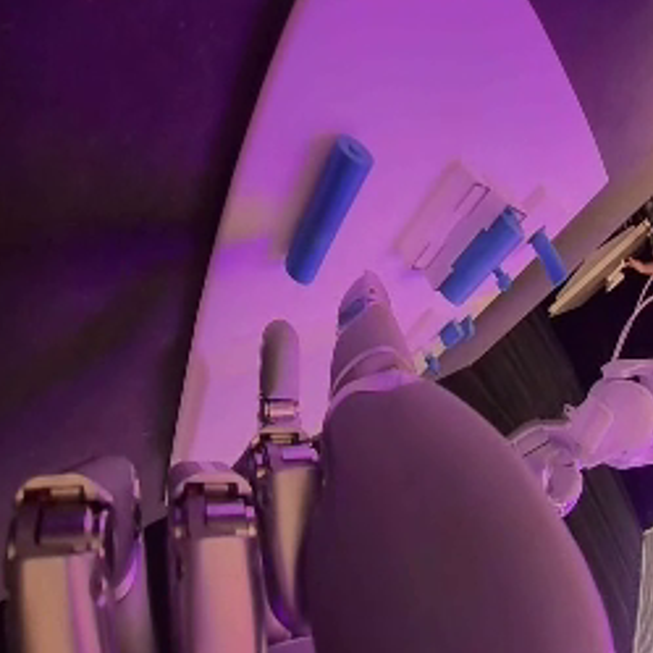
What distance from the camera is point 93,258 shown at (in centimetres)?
10.5

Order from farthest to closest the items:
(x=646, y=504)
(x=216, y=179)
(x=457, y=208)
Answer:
(x=646, y=504), (x=457, y=208), (x=216, y=179)

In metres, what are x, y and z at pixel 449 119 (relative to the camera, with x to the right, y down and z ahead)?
(0.051, -0.074, 0.141)

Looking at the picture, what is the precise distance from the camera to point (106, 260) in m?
0.109

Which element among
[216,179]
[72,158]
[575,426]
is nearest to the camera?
[72,158]

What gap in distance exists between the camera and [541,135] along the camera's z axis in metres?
0.182

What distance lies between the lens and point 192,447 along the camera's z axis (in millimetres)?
236

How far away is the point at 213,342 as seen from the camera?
6.67 inches

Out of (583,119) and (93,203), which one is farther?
(583,119)

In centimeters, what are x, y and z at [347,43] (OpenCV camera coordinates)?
(0.5, -6.9, 9.7)

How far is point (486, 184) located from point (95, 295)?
0.181 meters

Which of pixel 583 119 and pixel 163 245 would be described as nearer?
pixel 163 245

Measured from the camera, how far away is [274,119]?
10.5 cm

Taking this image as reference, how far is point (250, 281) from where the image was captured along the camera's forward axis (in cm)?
15.4

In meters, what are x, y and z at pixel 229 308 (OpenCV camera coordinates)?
(-0.044, -0.007, 0.159)

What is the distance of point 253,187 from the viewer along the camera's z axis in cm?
11.9

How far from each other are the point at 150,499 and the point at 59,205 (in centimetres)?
24.0

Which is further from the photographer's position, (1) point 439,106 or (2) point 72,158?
(1) point 439,106

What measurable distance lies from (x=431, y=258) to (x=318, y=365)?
0.105 metres

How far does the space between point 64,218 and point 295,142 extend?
0.074 m

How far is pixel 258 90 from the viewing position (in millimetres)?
100

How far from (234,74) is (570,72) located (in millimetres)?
171

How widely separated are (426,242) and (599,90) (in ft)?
0.493
